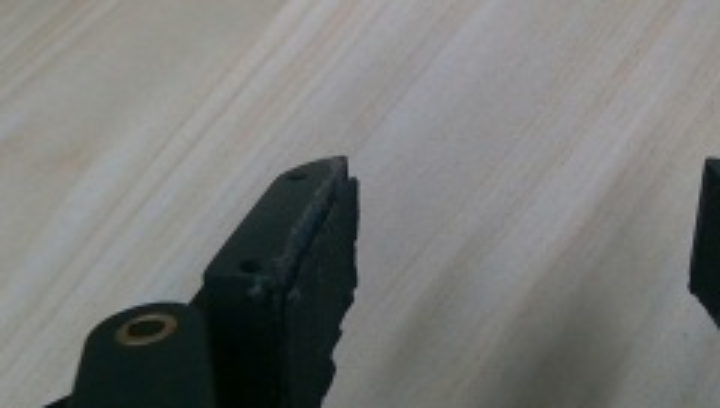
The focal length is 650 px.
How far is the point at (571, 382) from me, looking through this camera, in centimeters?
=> Around 12 centimeters.
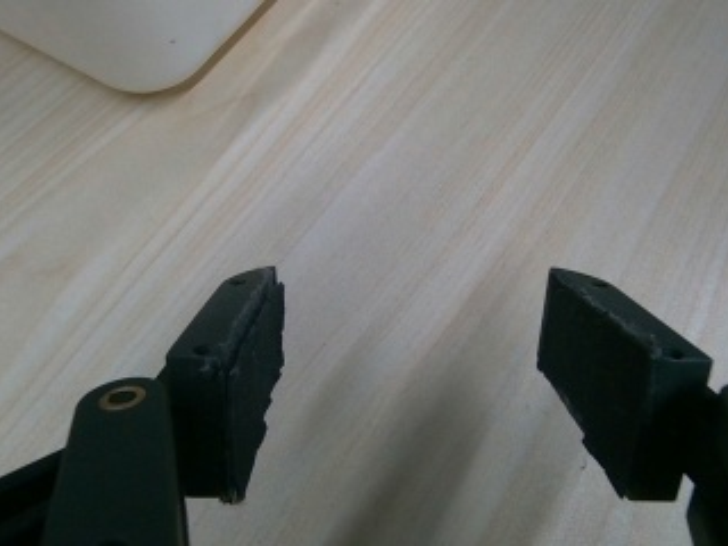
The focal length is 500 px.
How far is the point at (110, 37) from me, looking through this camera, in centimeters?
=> Around 15 centimeters.
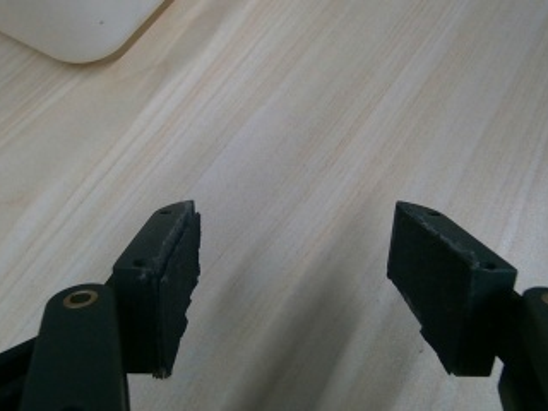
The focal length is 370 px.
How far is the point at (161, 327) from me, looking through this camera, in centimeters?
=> Around 7 centimeters.
